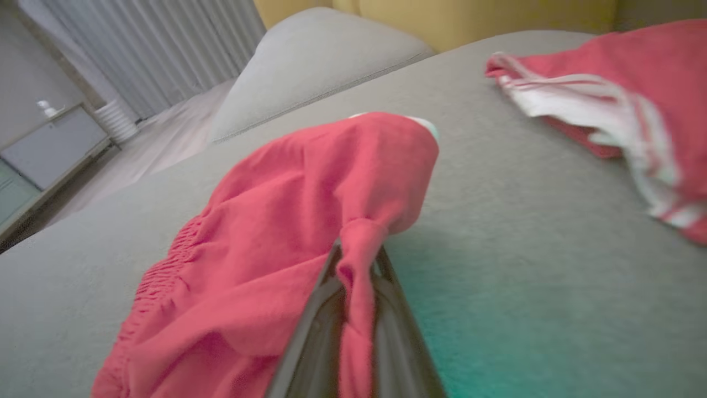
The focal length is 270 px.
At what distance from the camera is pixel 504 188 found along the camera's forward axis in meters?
0.162

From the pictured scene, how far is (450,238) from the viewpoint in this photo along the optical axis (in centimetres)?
15.1

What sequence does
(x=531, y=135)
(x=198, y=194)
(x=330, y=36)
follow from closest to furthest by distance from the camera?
(x=531, y=135), (x=198, y=194), (x=330, y=36)

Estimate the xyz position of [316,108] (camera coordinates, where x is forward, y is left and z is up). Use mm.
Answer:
(352, 49, 146)

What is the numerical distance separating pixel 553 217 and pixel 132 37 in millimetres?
4147

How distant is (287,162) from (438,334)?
103 millimetres

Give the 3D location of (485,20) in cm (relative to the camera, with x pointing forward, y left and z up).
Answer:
(47.3, -23.3, 35.8)

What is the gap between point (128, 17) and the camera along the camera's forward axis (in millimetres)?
2695

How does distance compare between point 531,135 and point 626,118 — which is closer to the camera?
point 626,118

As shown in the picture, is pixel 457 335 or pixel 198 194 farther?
pixel 198 194

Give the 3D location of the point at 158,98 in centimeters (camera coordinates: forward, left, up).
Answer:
(322.2, 235.7, 148.0)

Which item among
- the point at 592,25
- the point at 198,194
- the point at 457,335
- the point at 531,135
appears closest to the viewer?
the point at 457,335

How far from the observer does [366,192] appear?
0.297 ft

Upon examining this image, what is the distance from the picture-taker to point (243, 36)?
2990 millimetres

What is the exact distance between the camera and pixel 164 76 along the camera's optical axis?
3097mm

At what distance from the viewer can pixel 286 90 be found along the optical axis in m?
0.574

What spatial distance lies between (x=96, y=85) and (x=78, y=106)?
0.688m

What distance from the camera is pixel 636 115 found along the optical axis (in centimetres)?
12.9

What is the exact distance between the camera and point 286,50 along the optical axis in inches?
35.95

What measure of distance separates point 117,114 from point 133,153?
2.650 feet

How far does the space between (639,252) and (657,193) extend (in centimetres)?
3.0

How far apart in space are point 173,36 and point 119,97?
3.069ft
